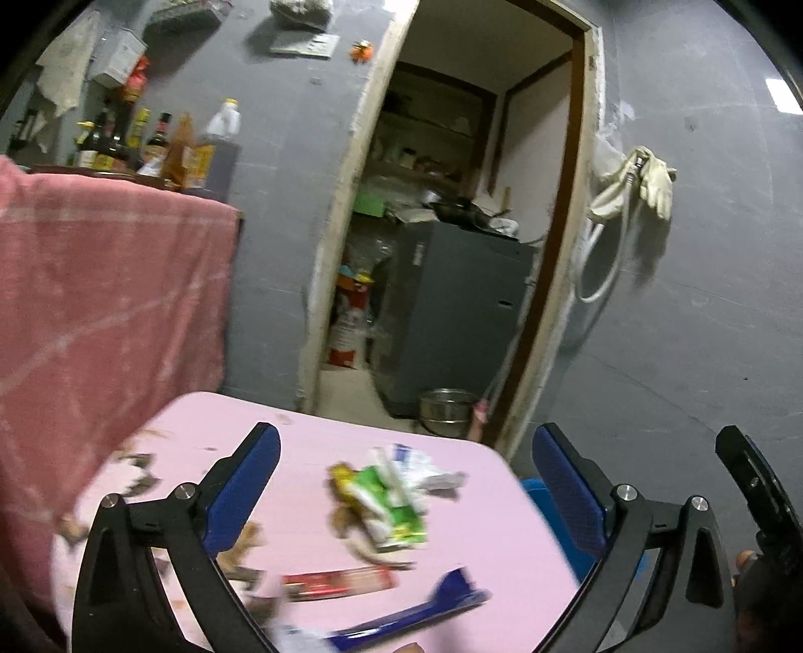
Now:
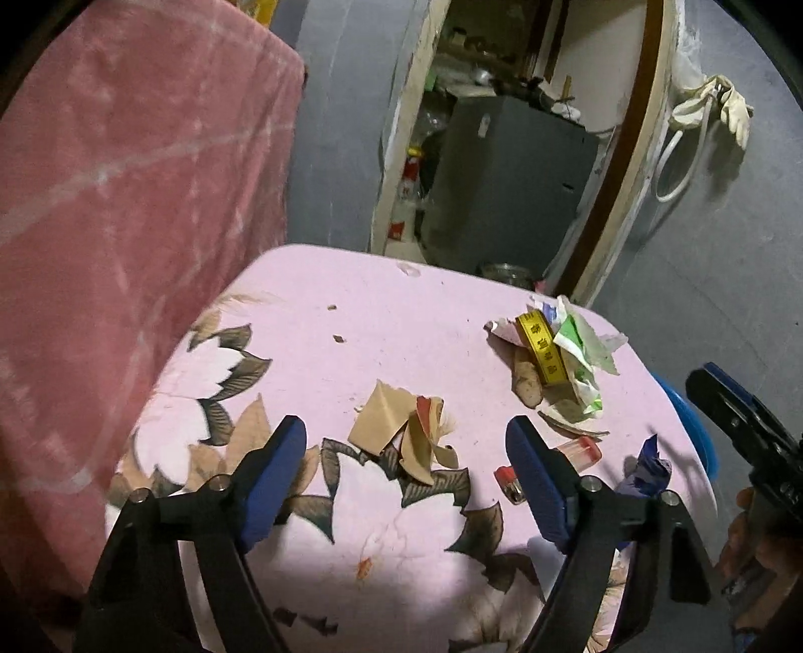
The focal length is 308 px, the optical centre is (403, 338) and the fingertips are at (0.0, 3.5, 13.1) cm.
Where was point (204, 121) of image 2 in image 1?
[129, 296]
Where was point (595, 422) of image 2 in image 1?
[411, 553]
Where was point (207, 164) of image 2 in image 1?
[134, 327]
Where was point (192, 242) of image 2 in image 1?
[125, 385]
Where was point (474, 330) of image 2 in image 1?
[317, 474]
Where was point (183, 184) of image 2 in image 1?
[116, 344]
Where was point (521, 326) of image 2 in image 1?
[334, 478]
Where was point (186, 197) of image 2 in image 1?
[119, 353]
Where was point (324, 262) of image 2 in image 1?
[217, 410]
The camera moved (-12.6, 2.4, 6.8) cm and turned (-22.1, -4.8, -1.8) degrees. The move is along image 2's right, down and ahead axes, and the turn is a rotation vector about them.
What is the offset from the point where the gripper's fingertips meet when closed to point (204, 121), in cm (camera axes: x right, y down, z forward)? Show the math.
Same point in image 1: (129, 296)
Lens distortion: too large to triangulate
Estimated depth: about 15.9 cm
Right of the camera: about -15.8 cm
Down from the camera: about -17.2 cm
Offset = (right, down, depth) - fingertips = (-15.8, -17.2, 15.9) - (0.0, 3.5, 13.1) = (-15.8, -20.7, 2.8) cm
Between the fingers? no
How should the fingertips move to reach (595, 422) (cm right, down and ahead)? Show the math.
Same point in image 1: (411, 553)
Lens distortion: too large to triangulate
Estimated depth: about 19.8 cm
Right of the camera: about 14.9 cm
Down from the camera: about 6.5 cm
Offset = (right, down, depth) - fingertips = (14.9, 6.5, 19.8) - (0.0, 3.5, 13.1) = (14.9, 3.0, 6.7) cm
Between the fingers? no
